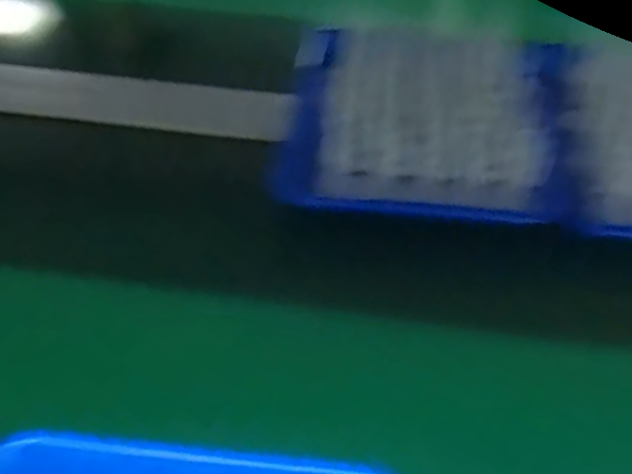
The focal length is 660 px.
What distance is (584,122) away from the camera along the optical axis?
628 millimetres

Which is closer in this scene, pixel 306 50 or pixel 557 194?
pixel 557 194

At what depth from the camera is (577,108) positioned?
64.3 cm

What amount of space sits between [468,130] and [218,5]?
1020 millimetres

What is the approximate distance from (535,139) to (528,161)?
19mm

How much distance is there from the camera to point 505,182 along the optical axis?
0.575 m

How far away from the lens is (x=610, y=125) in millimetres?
619

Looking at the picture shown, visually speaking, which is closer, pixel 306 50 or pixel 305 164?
pixel 305 164

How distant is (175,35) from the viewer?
1496 mm

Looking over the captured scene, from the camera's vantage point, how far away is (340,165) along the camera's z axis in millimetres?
593

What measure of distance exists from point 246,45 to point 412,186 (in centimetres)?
106.3

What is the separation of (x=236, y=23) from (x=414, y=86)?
0.933m

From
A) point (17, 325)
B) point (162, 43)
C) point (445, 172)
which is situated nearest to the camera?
point (445, 172)

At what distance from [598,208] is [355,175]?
213mm

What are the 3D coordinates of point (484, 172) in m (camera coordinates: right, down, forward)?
(0.147, -0.056, 0.573)

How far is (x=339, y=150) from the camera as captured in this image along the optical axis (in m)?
0.591

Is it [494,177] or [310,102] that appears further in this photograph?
[310,102]

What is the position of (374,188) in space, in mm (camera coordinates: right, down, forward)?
(53, -43, 591)

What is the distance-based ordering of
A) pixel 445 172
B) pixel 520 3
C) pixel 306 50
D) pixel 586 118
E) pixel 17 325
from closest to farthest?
1. pixel 445 172
2. pixel 586 118
3. pixel 306 50
4. pixel 17 325
5. pixel 520 3

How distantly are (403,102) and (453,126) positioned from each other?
0.083 meters

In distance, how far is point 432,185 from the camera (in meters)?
0.578

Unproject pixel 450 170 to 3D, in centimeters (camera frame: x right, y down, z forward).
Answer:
(11.7, -5.8, 57.3)

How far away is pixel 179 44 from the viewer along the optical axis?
1525mm
